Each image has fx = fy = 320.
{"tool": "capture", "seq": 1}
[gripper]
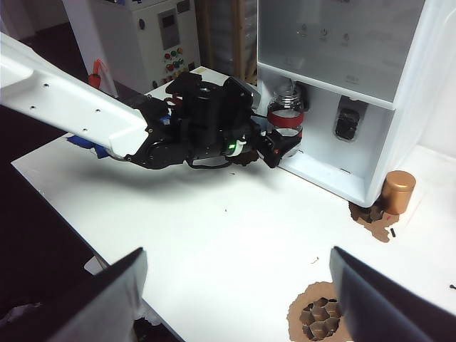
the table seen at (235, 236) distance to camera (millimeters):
554
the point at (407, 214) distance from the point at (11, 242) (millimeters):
1683
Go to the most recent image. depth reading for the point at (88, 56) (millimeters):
2281
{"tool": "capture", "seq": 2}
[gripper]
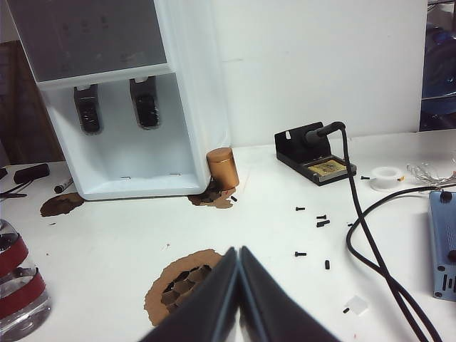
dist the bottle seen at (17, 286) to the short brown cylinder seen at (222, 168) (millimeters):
332
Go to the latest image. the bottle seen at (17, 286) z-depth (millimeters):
315
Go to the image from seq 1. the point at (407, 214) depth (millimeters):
572
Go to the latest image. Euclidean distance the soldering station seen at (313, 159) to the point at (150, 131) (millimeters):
297
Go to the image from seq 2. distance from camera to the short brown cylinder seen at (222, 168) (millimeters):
561
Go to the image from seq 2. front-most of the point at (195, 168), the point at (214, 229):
point at (214, 229)
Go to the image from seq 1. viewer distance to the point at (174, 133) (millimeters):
481
